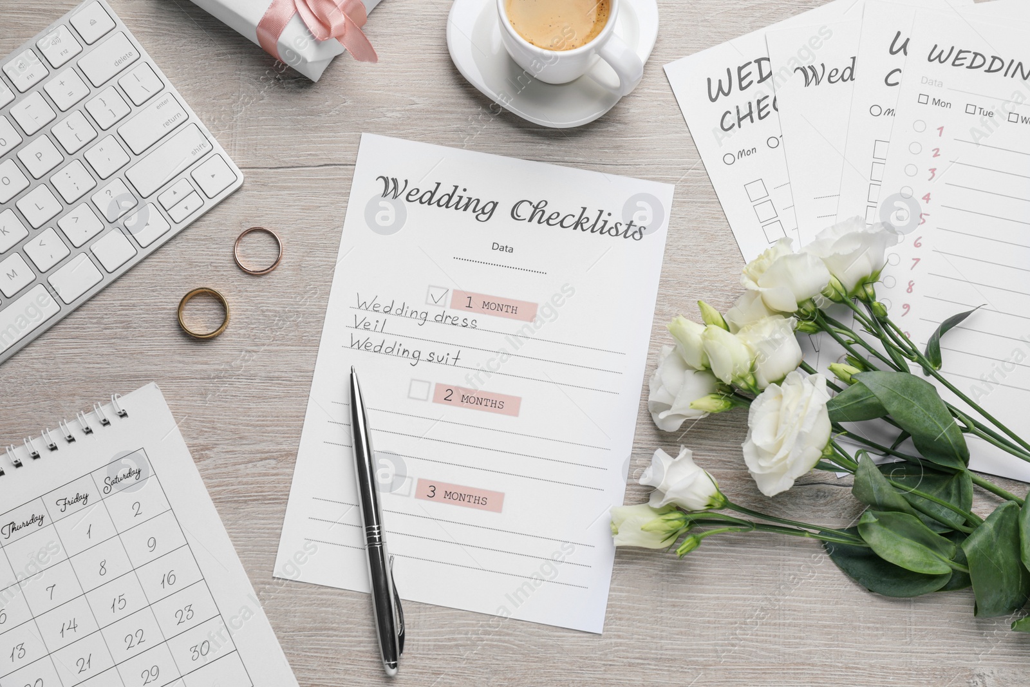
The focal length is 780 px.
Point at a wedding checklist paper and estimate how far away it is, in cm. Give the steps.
Position in the image: (481, 381)
Edge pixels: (448, 604), (514, 163)
Span in the image = sqrt((514 - 448)^2 + (604 - 163)^2) = 446 px
True span: about 20.9 cm
Distance from the camera = focal length * true span / span in the image = 780 * 20.9 / 446 = 36.6 cm
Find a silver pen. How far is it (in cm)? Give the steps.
Position in the image: (375, 537)
Edge pixels: (350, 370), (394, 673)
Span in the image = sqrt((394 - 350)^2 + (673 - 370)^2) = 306 px
True span: about 13.7 cm
Distance from the camera = focal length * true span / span in the image = 780 * 13.7 / 306 = 34.9 cm
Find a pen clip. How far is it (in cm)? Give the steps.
Position in the image: (396, 609)
Edge pixels: (391, 556), (402, 653)
Span in the image = sqrt((402 - 391)^2 + (653 - 556)^2) = 98 px
True span: about 4.4 cm
Distance from the camera = focal length * true span / span in the image = 780 * 4.4 / 98 = 35.0 cm
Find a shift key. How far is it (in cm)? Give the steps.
Position in the image: (168, 159)
Edge pixels: (132, 185), (203, 135)
Span in the image = sqrt((203 - 132)^2 + (185 - 135)^2) = 87 px
True span: about 4.1 cm
Distance from the camera = focal length * true span / span in the image = 780 * 4.1 / 87 = 36.8 cm
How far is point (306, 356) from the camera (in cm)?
36.5
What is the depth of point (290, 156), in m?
0.373
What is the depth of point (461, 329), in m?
0.366
